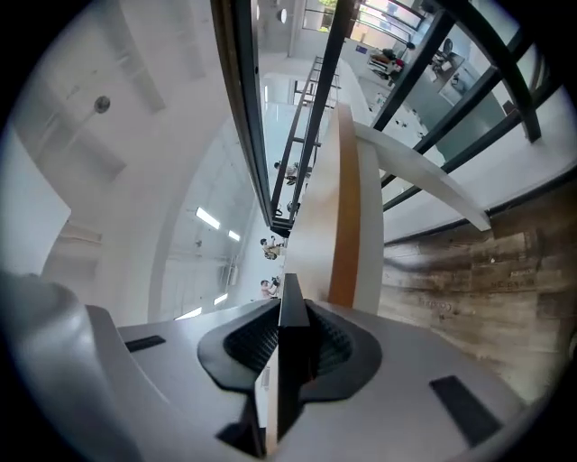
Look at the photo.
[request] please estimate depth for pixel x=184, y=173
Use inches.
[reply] Its depth is about 55.6 in.
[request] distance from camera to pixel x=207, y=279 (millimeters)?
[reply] 4629 mm, roughly.
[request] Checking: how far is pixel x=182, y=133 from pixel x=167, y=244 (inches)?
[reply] 71.1 in or so.
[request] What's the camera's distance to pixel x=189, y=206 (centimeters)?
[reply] About 320.8 cm from the camera.
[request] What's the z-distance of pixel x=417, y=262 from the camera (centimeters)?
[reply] Pixel x=417, y=262 sits about 63.4 cm away.
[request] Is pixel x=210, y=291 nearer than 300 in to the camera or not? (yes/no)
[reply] Yes
